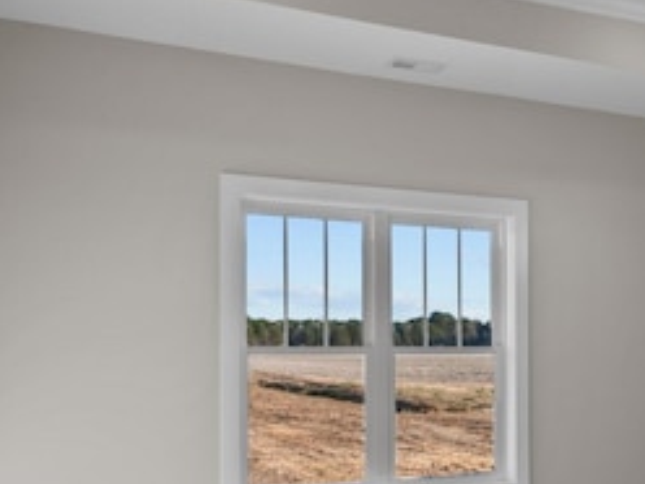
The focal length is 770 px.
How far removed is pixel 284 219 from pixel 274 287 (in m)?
0.35

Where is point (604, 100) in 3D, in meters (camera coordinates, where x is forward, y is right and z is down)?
(4.31, 1.59, -0.78)

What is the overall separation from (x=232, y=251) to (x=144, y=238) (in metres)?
0.40

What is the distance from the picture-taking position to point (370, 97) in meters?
4.05

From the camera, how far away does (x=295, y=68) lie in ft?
12.9

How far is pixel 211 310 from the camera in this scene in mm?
3644

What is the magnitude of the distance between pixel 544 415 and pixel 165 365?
2.10m

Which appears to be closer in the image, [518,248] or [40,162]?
[40,162]

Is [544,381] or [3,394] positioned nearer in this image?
[3,394]

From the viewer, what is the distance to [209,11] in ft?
11.1

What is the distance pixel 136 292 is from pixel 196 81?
102cm

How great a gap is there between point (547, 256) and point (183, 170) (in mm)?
2038

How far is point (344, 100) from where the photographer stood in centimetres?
400

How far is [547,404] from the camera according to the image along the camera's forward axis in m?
4.18

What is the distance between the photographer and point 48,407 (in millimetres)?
3356

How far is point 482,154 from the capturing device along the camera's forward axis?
166 inches

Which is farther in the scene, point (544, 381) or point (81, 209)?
point (544, 381)

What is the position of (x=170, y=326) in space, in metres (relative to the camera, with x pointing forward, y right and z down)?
(3.57, -0.68, 0.40)

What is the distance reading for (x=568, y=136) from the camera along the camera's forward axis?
442 centimetres

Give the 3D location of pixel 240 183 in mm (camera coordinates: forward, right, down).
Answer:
(3747, -371, -258)

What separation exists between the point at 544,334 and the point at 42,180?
266 cm
